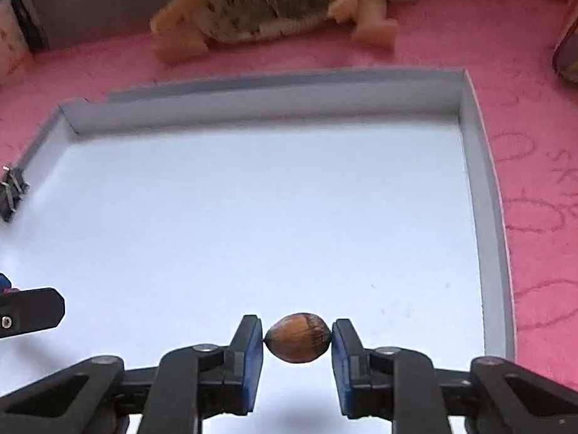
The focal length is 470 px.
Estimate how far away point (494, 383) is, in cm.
7.8
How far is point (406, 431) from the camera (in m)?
0.07
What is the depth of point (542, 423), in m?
0.06
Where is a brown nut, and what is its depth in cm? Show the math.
Pixel: (299, 338)
Opposite edges: (274, 356), (324, 321)
Size in the image = √((324 - 274)² + (356 - 321)²) = 61 px
Real size ≈ 2.0 cm
Distance from the camera = focal length × real size / size in the image = 470 × 2.0 / 61 = 15.4 cm
